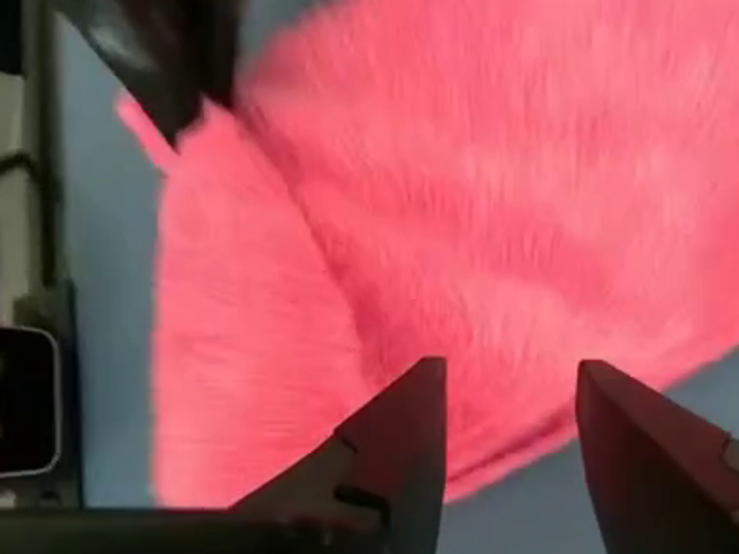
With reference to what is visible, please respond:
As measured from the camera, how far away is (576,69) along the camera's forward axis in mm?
164

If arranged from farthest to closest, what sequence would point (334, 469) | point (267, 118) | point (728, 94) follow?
1. point (267, 118)
2. point (728, 94)
3. point (334, 469)

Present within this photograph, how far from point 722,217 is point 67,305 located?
0.660 ft

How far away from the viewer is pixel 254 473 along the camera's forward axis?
6.74 inches

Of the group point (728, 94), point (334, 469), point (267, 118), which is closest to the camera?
point (334, 469)

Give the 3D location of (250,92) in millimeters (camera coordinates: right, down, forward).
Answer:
(-37, -59, 202)

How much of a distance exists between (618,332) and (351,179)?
8.7 centimetres

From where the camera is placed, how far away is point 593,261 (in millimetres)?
151

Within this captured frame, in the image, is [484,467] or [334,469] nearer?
[334,469]

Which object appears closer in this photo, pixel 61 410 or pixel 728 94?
pixel 728 94

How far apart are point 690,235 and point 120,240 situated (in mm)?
180

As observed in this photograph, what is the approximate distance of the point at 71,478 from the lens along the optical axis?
0.642ft

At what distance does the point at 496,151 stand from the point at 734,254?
67 millimetres

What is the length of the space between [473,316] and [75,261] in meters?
0.144

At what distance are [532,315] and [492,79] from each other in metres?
0.069

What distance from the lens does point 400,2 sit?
18.8 cm

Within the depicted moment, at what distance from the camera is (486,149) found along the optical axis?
0.169 metres

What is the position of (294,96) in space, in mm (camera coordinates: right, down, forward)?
(-23, -56, 195)

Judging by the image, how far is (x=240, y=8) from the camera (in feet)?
0.587

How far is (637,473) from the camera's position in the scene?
0.075 meters

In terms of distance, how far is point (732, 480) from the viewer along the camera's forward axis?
0.194 feet

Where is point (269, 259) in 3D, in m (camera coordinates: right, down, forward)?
(-0.029, -0.005, 0.188)
